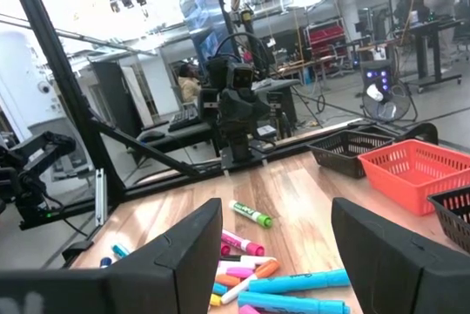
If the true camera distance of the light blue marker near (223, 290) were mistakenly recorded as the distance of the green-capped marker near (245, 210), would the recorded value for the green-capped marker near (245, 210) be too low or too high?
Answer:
too low
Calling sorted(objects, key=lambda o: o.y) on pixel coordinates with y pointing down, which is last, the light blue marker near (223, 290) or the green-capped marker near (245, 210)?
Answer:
the light blue marker
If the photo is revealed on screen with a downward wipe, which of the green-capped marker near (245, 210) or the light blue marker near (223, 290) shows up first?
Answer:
the green-capped marker
